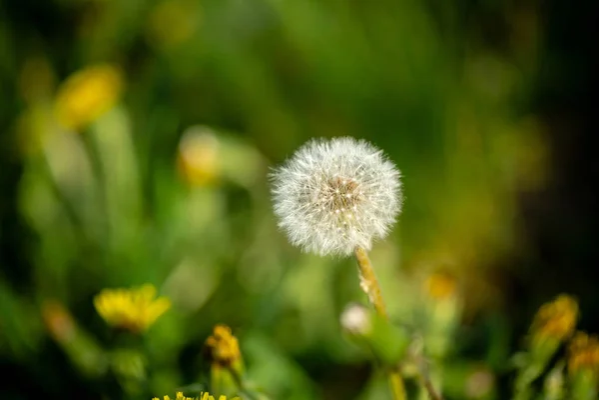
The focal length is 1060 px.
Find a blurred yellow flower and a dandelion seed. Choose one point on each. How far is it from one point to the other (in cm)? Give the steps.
Blurred yellow flower: pixel (131, 307), depth: about 46.2 cm
Dandelion seed: pixel (336, 196), depth: about 35.7 cm
Difference in the image plane: about 9.8 cm
Depth difference = 46.2 - 35.7 = 10.5 cm
Distance = sqrt(difference in the image plane^2 + depth difference^2) = sqrt(9.8^2 + 10.5^2) = 14.4 cm
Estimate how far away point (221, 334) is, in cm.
40.0
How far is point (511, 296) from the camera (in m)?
0.618
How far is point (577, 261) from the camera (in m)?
0.619
